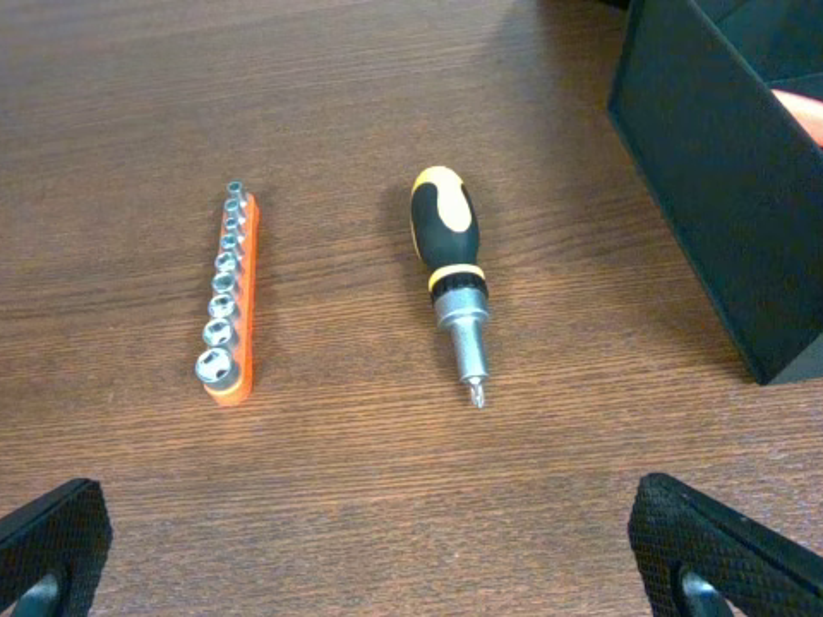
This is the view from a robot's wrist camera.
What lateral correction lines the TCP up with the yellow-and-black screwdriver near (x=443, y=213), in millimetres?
32 millimetres to the right, more or less.
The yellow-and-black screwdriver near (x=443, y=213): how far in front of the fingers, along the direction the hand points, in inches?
Close to 6.7 inches.
